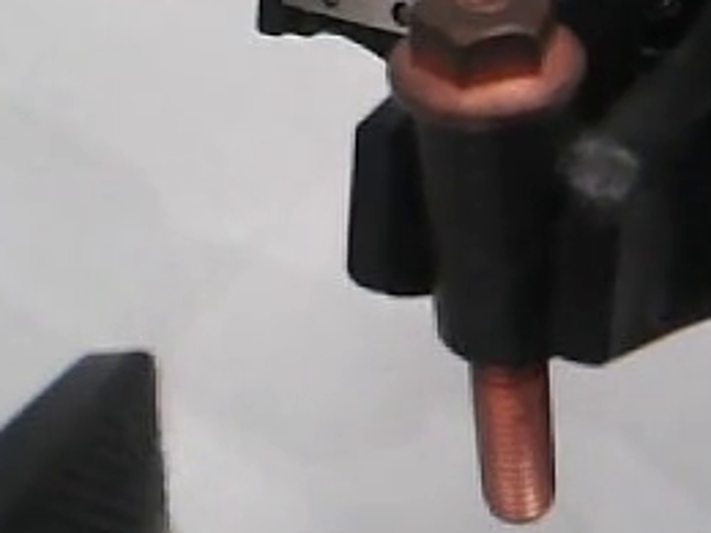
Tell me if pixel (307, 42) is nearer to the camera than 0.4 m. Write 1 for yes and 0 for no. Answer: 0
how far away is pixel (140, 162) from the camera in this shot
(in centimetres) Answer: 56.2 cm from the camera.
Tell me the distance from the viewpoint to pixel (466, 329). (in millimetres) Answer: Close to 144 mm.
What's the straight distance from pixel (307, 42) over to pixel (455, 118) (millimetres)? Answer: Around 607 mm.
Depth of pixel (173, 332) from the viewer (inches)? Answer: Close to 19.7 in.
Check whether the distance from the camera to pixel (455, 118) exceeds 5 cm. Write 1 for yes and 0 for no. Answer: 1
